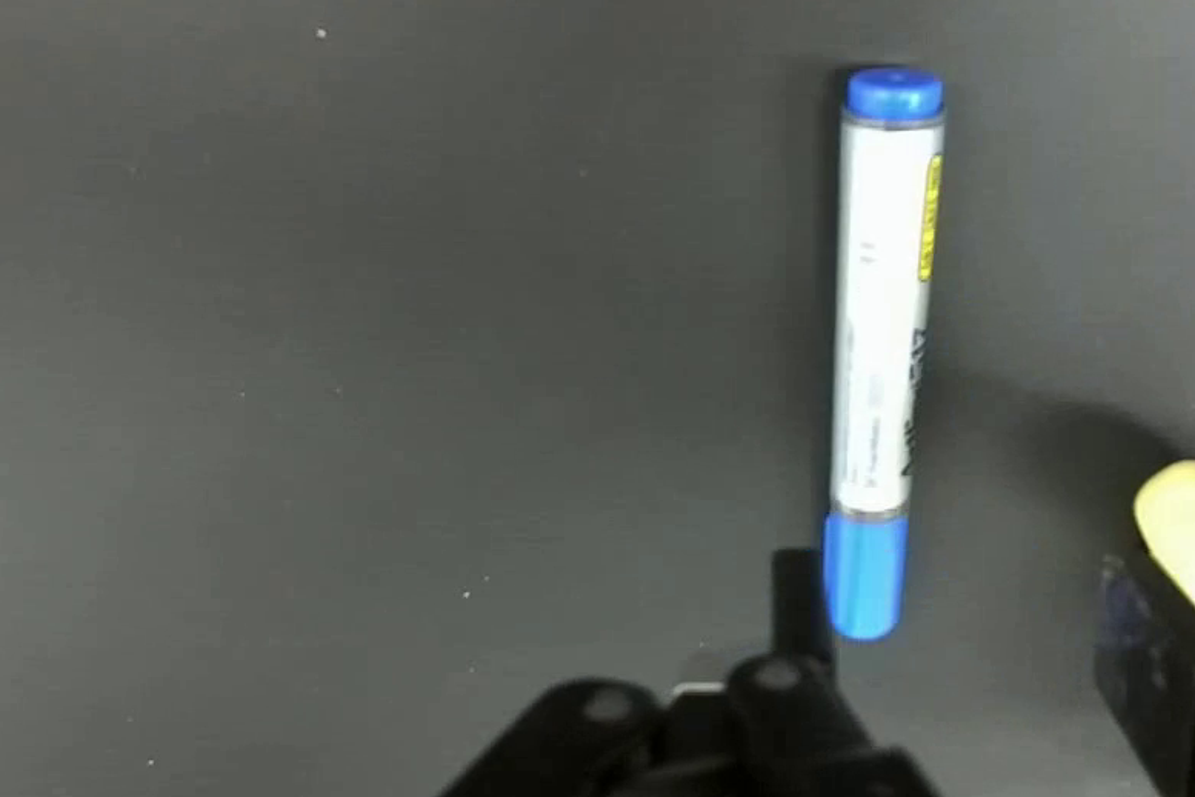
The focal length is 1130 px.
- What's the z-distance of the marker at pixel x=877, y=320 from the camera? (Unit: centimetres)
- 23.4cm
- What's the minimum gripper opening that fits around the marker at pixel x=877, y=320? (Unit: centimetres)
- 2.0cm
